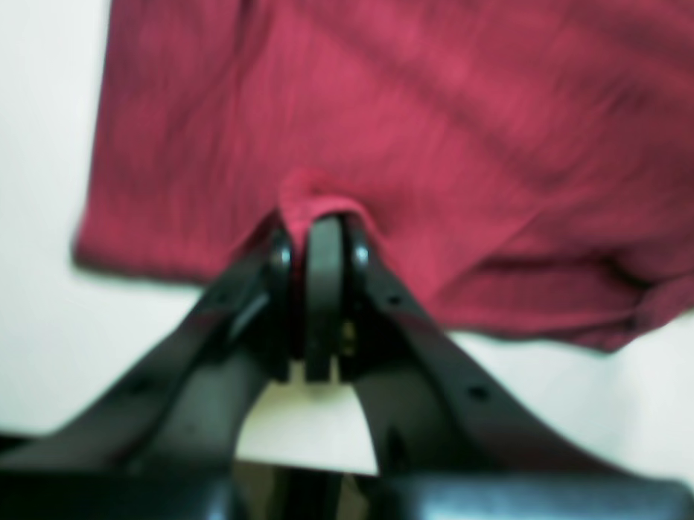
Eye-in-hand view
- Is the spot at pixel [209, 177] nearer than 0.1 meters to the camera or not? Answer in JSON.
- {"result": false}
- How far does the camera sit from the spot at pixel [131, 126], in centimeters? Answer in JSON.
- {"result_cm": 21.1}
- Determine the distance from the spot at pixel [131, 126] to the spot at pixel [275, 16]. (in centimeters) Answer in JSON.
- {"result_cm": 10.6}
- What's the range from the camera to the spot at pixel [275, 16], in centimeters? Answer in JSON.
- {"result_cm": 23.4}
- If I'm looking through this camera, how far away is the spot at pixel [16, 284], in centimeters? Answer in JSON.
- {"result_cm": 19.6}
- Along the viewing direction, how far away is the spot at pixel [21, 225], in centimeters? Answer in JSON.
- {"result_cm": 19.6}
